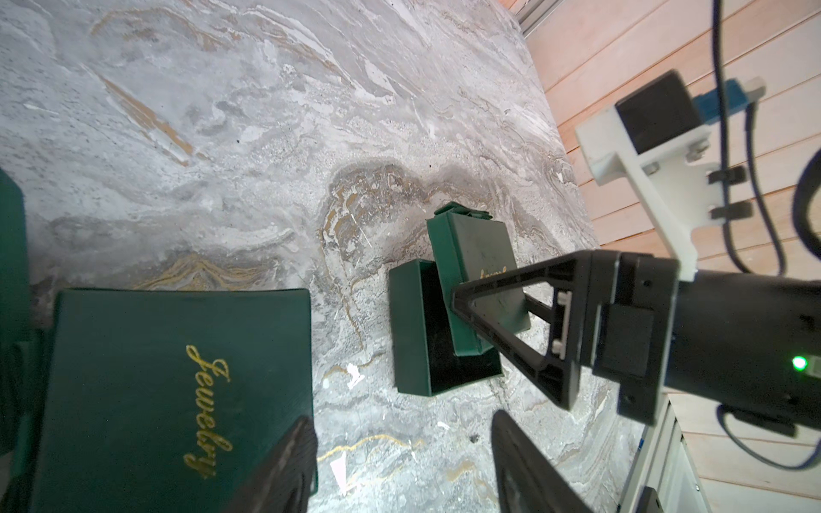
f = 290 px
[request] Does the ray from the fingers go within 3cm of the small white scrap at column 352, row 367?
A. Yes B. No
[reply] B
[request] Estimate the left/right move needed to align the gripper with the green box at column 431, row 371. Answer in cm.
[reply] 1.9cm right
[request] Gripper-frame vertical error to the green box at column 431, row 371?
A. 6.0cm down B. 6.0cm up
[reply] A
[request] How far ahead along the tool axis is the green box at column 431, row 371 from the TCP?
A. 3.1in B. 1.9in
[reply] A
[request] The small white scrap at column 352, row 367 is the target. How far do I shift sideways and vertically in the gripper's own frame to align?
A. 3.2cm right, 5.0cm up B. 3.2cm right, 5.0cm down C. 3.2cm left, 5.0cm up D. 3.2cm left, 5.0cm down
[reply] D
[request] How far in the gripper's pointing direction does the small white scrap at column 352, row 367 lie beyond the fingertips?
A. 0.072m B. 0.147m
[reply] A
